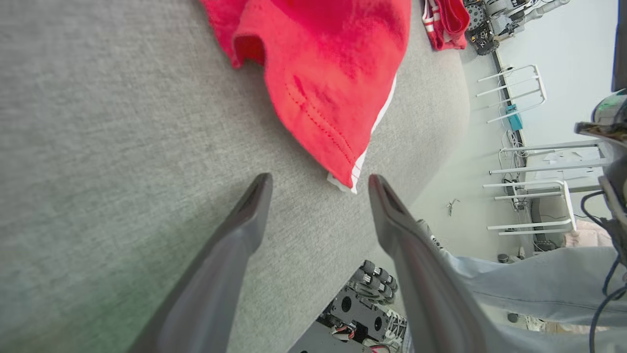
Q1. So how far away from us is the grey desk at (x=97, y=146) in this picture in inches? Tell me briefly.
A1. Approximately 2.9 in.

Q2. Is it more than 63 in from the camera to point (x=517, y=178)? (Y/N)
A2. Y

Q3. Find which of point (x=500, y=101) and point (x=341, y=314) lies farther from the camera. Tell me briefly.
A3. Probably point (x=500, y=101).

Q4. Can you tell how far point (x=469, y=270) is from the camera in inches? Tell me briefly.
A4. Roughly 30.4 in from the viewpoint.

Q5. Depth estimate for point (x=283, y=228), please. Use inches. Tell me briefly.
A5. Roughly 4.9 in from the viewpoint.

Q6. Kindly provide the distance between the grey desk at (x=97, y=146) and point (x=341, y=314). Use inches. Tell me briefly.
A6. About 17.2 in, straight-line.

